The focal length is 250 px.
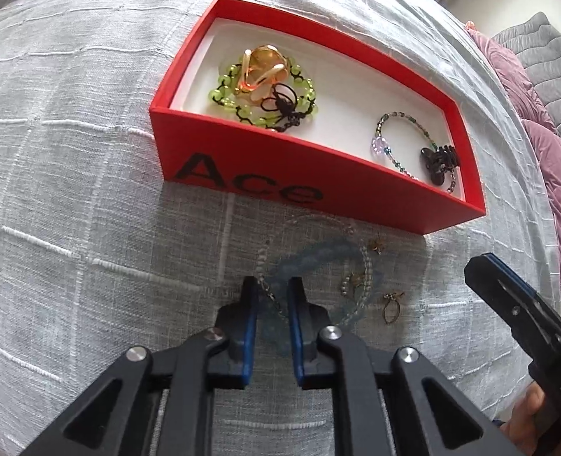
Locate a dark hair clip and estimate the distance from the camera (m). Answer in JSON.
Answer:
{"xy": [438, 161], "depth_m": 0.122}

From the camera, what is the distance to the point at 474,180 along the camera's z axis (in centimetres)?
12.6

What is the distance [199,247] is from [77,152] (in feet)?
0.292

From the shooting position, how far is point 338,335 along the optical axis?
77 mm

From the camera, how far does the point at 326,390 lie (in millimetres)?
118

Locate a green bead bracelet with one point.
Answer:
(226, 87)

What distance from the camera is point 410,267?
15.8 centimetres

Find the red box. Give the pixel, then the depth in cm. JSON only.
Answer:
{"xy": [323, 194], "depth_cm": 11.9}

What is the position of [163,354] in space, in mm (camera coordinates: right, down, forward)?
(-37, 41, 68)

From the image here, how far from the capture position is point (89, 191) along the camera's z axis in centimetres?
10.2

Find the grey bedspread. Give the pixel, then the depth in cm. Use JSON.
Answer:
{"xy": [56, 169], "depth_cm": 9.5}

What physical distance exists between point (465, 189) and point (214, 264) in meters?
0.159

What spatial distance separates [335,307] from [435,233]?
0.107m

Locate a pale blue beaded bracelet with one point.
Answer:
(315, 257)

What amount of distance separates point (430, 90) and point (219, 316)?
191mm

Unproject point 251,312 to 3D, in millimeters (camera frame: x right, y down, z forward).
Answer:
(-11, 32, 93)

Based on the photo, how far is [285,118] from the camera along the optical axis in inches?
4.05

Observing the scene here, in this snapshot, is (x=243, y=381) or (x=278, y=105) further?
(x=278, y=105)

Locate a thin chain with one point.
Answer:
(272,298)

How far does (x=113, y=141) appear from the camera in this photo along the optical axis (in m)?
0.110

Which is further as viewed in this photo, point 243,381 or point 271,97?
point 271,97

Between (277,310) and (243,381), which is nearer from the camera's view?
(243,381)

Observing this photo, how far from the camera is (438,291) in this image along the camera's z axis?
166 mm
